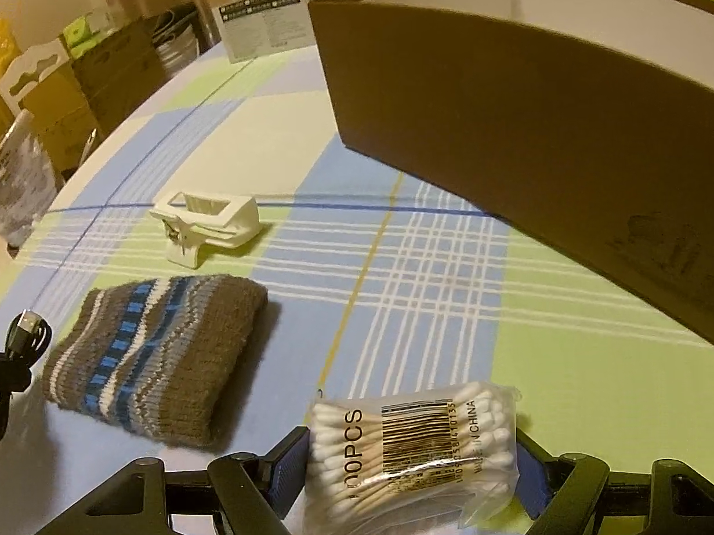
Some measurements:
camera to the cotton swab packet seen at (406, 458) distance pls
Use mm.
120 mm
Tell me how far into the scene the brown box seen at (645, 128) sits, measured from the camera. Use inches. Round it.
5 in
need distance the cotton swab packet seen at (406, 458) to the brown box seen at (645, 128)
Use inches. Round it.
6 in
